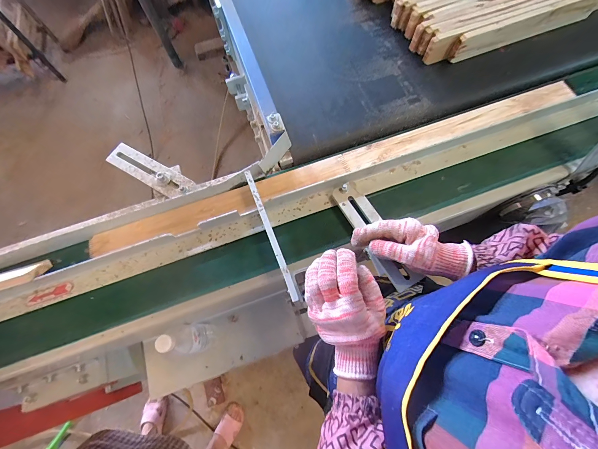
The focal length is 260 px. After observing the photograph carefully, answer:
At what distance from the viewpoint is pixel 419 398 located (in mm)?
205

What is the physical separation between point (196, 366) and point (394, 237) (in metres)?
0.579

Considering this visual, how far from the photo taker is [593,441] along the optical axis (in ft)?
0.371

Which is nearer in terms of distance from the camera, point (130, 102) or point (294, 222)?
point (294, 222)

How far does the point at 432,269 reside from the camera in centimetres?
36.5

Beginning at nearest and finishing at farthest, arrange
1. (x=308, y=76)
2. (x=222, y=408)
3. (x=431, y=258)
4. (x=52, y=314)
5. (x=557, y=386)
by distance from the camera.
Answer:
(x=557, y=386)
(x=431, y=258)
(x=52, y=314)
(x=308, y=76)
(x=222, y=408)

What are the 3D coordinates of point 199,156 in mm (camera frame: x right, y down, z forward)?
(-684, -463, 1794)

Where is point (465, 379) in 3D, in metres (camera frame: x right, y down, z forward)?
(0.122, 0.114, 0.191)

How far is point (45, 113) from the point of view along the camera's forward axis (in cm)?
177.7

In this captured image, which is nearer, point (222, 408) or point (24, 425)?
point (24, 425)

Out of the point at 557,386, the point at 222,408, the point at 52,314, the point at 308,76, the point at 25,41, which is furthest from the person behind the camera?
the point at 25,41

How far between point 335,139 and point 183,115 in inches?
60.75

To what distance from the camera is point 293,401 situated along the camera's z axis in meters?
1.145

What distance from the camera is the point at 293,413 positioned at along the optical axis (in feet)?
3.714

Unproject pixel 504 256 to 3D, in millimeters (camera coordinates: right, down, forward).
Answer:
(271, 42, 346)

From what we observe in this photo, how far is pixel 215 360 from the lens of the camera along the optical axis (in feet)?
2.132

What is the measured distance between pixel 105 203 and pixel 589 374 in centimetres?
191.8

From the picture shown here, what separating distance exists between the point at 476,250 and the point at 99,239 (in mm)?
628

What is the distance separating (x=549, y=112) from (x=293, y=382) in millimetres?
1242

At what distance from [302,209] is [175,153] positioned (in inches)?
63.53

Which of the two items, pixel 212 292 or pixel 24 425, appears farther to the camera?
pixel 24 425

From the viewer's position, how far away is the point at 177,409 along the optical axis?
1.135 m

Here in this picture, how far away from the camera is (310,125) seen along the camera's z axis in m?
0.558
